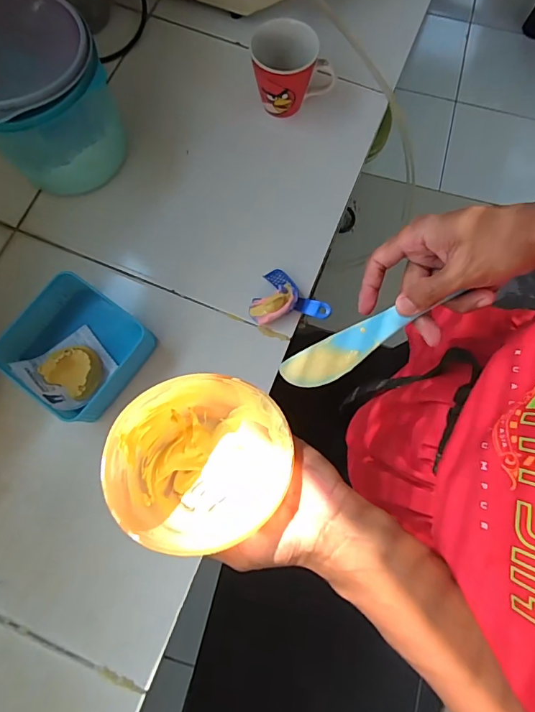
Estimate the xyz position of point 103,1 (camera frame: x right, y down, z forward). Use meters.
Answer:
(-0.249, -0.541, 0.595)

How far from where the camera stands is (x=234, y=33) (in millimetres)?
609

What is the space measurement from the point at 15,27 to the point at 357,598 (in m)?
0.611

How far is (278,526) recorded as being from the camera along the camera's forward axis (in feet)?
0.968

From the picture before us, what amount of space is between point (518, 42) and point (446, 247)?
1.973 m

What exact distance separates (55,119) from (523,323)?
516mm

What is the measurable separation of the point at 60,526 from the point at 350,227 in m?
1.234

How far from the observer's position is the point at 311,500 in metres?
0.298

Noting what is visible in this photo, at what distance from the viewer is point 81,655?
48.0cm

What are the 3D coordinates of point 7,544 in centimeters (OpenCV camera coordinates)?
(-28.6, 20.3, 48.9)

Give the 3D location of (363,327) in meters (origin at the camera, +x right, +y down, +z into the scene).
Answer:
(0.075, -0.025, 0.330)

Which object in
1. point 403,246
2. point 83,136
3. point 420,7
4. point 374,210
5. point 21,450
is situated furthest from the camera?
point 374,210

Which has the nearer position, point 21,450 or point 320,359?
point 320,359

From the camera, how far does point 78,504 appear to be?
52.2cm

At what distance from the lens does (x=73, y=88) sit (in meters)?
0.424

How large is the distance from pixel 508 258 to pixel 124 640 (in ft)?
1.724

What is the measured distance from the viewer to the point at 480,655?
27.5 cm

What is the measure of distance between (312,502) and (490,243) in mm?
213

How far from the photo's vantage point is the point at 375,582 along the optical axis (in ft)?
0.929

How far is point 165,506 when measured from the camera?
333 millimetres

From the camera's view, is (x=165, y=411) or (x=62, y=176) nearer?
(x=165, y=411)

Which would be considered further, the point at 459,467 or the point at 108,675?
the point at 108,675

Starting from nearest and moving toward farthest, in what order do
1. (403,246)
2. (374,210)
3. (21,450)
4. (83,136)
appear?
(403,246), (83,136), (21,450), (374,210)
